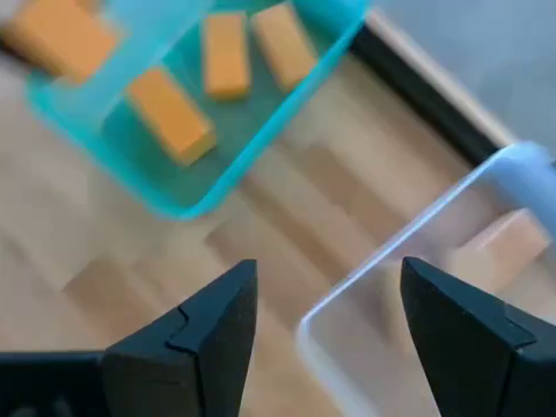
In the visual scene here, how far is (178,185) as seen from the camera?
11.02 inches

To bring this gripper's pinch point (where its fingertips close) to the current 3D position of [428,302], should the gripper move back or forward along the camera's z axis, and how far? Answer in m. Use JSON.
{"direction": "back", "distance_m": 0.024}

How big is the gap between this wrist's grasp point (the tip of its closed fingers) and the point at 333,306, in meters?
0.172

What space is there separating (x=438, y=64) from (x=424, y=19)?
1.74 inches

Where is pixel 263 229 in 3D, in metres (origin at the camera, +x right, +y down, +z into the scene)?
(-0.010, 0.016, 0.277)

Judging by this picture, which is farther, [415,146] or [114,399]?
[415,146]

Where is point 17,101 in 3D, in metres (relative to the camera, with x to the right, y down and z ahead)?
(-0.193, -0.080, 0.288)

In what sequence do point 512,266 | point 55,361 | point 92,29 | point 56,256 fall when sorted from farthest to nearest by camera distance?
point 56,256 → point 512,266 → point 92,29 → point 55,361

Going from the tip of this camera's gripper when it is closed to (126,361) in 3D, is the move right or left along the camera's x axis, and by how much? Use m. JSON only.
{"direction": "left", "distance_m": 0.033}

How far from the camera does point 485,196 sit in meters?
0.278

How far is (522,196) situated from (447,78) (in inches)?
4.14

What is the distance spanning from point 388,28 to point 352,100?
2.41 inches

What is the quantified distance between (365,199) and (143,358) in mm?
250

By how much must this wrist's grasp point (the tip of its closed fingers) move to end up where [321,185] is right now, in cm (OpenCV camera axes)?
(1.7, -3.6, 17.4)

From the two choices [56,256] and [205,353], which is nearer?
[205,353]

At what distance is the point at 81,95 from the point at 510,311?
0.311 meters

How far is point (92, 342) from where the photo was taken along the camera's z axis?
0.263 metres

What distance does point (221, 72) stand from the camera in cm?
27.1

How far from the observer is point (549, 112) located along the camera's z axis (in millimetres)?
1077

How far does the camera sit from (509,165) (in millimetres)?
241

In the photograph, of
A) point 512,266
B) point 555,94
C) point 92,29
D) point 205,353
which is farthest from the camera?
point 555,94

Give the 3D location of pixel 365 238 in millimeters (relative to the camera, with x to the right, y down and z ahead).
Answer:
(65, 22, 276)

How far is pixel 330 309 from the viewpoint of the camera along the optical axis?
270 mm

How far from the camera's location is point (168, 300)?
268 millimetres

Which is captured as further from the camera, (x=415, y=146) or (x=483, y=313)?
(x=415, y=146)

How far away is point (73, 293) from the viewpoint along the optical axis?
26.7 centimetres

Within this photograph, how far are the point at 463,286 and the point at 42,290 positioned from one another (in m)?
0.279
